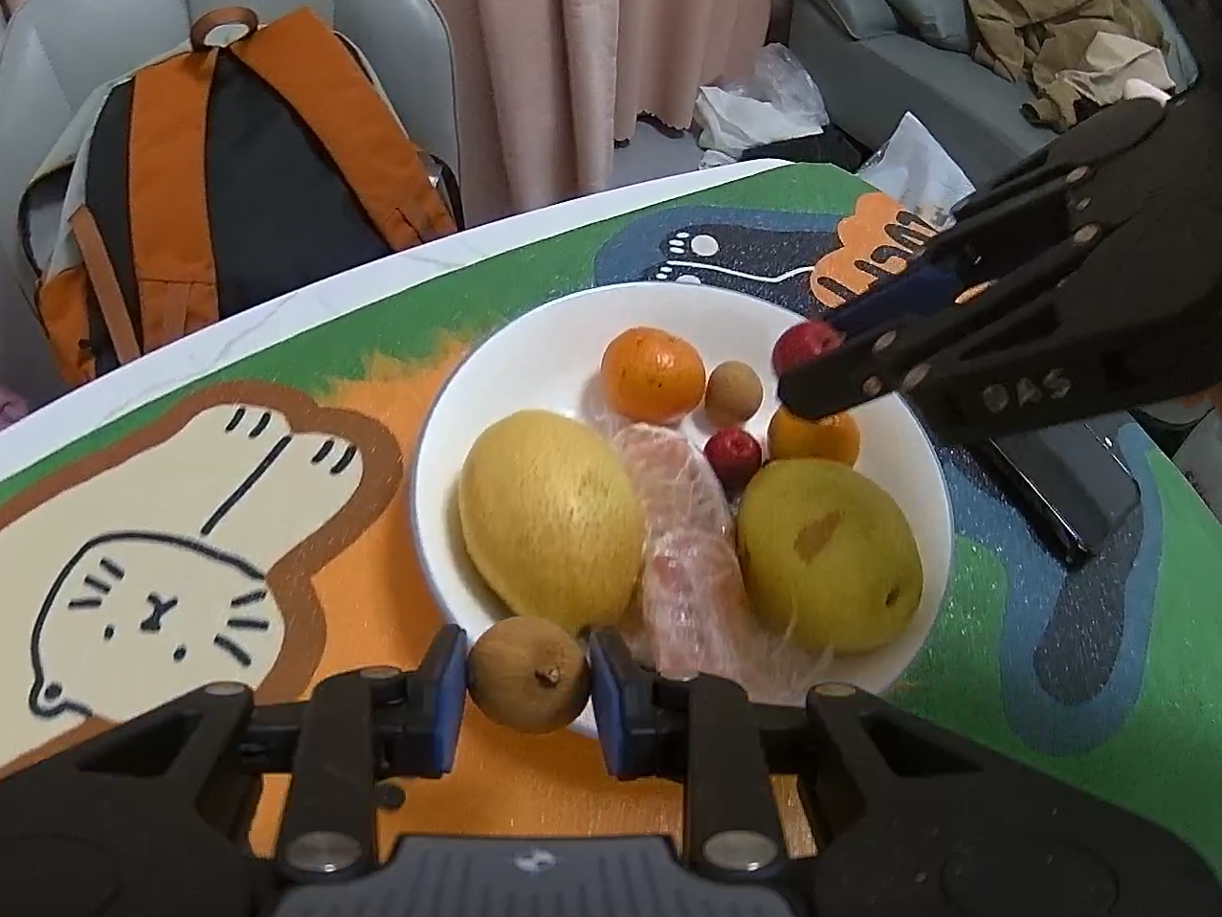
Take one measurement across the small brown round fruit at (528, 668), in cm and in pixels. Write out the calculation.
True span ≈ 2.6 cm
Opposite edges: (528, 616), (528, 733)
Span in pixels = 733 - 616 = 117 px
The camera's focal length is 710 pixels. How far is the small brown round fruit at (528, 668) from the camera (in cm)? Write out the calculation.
Depth = focal length · true span / span in pixels = 710 · 2.6 / 117 = 15.8 cm
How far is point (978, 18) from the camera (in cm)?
131.3
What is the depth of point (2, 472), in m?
0.30
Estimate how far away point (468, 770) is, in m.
0.23
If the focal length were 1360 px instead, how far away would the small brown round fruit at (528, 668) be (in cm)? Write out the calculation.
Depth = focal length · true span / span in pixels = 1360 · 2.6 / 117 = 30.2 cm
